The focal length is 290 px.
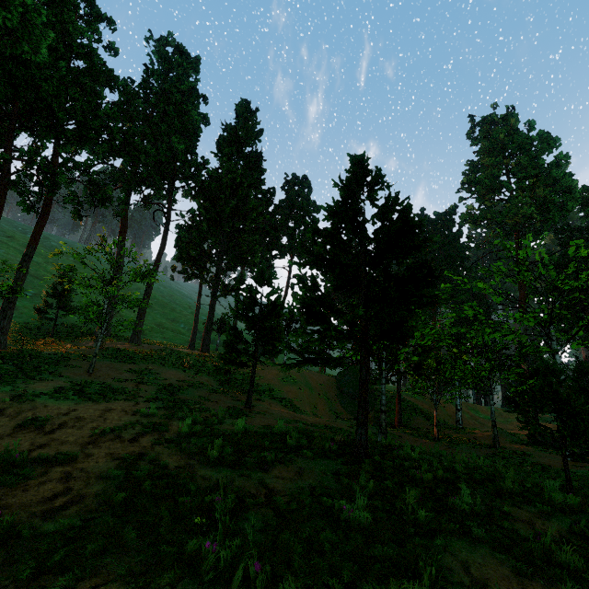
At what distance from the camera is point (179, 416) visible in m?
11.2

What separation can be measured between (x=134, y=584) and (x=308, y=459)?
4.84 m

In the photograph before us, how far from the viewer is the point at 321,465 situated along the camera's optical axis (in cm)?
683

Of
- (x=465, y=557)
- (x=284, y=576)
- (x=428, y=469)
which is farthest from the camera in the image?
(x=428, y=469)

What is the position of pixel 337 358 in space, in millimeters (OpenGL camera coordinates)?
(1225, -1831, -8430)

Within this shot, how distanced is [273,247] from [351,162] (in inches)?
1276

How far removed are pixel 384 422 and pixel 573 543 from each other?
326 inches

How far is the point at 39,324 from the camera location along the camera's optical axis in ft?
95.2

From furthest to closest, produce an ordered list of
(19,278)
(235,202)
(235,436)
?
1. (235,202)
2. (19,278)
3. (235,436)

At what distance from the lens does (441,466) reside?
7.79 m

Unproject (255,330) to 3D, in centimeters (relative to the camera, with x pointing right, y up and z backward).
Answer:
(-247, -229, -1856)

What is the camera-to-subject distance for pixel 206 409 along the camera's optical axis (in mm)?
13625

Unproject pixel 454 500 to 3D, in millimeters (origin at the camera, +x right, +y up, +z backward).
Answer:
(3151, -4060, -5812)

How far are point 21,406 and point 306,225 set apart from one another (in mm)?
38347

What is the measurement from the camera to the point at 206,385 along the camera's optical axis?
20.5 metres

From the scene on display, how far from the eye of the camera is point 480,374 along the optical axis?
17078mm

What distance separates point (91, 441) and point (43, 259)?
59012mm

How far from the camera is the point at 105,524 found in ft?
12.5

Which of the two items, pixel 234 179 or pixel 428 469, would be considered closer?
pixel 428 469

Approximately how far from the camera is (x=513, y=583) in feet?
13.3

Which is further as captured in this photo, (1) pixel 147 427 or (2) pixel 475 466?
(2) pixel 475 466

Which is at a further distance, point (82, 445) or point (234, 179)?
point (234, 179)

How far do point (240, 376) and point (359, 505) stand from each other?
69.7ft
